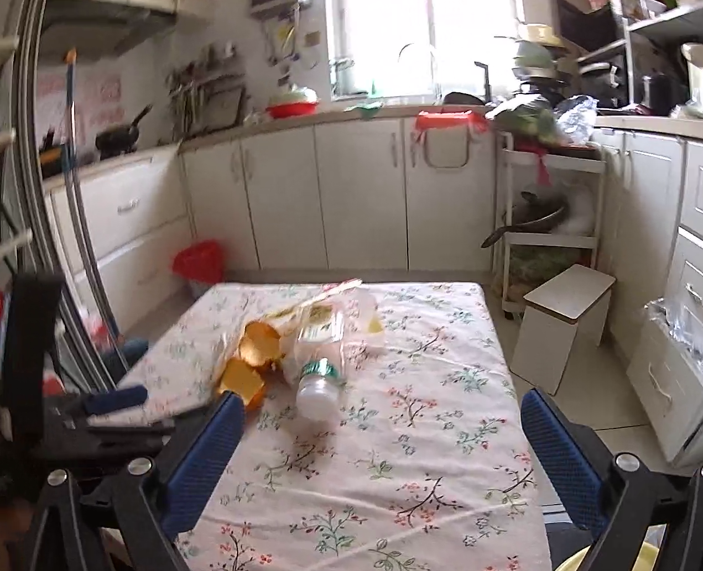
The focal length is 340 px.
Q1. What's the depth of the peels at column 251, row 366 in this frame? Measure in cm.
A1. 38.0cm

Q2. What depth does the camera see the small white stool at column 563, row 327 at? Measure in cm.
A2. 73.5cm

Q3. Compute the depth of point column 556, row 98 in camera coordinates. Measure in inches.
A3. 47.8in

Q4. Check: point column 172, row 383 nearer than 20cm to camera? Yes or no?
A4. no

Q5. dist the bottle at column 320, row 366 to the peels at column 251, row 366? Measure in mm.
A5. 100mm

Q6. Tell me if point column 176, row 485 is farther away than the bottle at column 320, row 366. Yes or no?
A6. no

